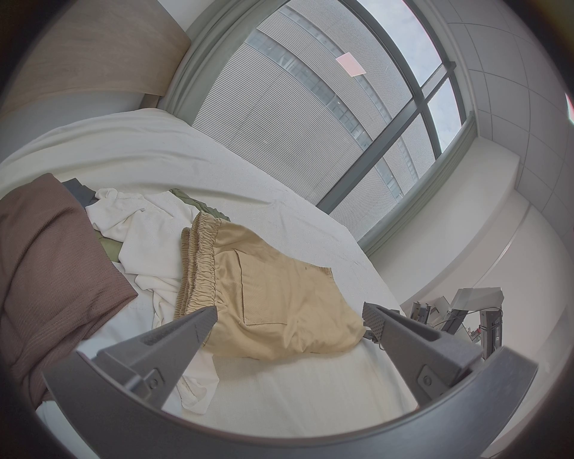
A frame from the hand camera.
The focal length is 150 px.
State how much farther from the camera the spot at (389, 190) is than the spot at (268, 211). 92.0 centimeters
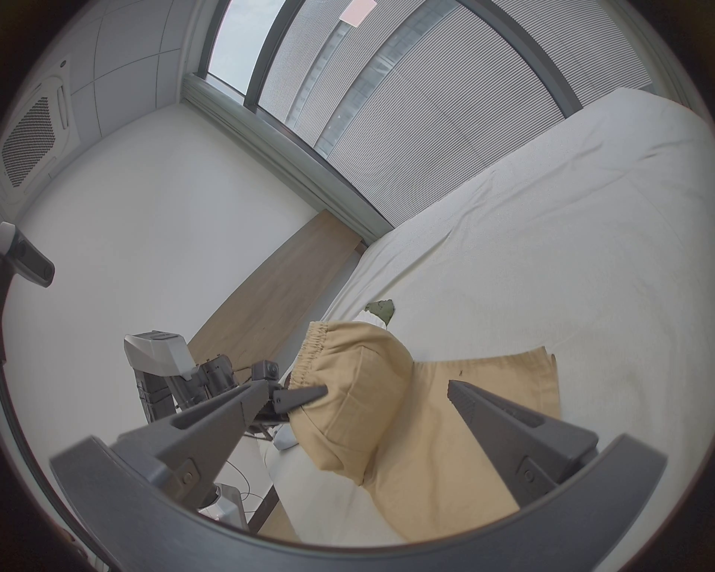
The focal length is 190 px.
State how much farther from the camera the spot at (260, 207) is than the spot at (407, 415). 98.8 centimeters
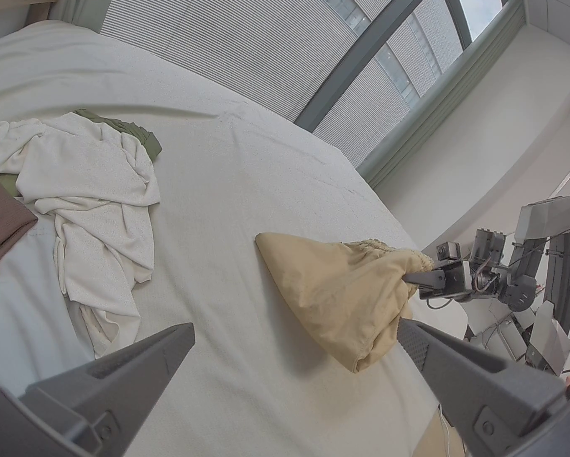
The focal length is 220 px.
State how much farther from the camera the spot at (324, 96) is than the spot at (321, 191). 58.1 centimeters
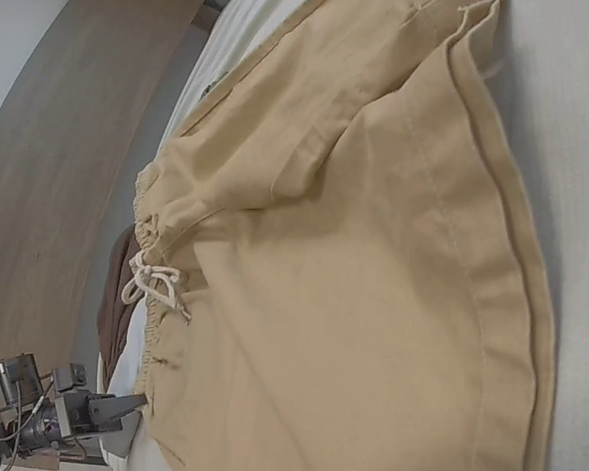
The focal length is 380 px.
State how much farther from the camera the spot at (265, 16) is than the spot at (315, 168). 43.0 centimeters
